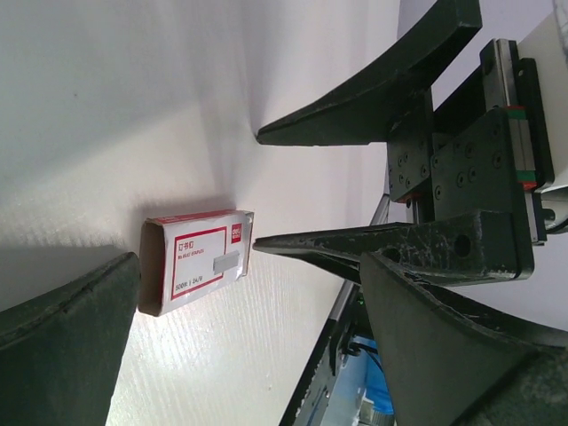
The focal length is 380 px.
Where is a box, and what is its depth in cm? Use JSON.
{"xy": [193, 244], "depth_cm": 17.0}
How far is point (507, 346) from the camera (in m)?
0.064
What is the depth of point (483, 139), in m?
0.145
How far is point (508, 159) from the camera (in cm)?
13.3
